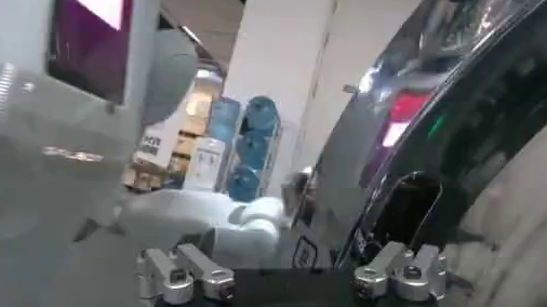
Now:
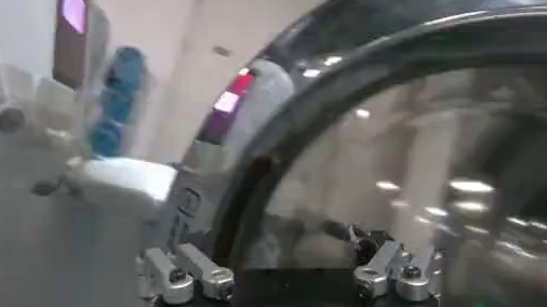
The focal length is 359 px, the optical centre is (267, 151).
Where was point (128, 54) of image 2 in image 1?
[261, 103]
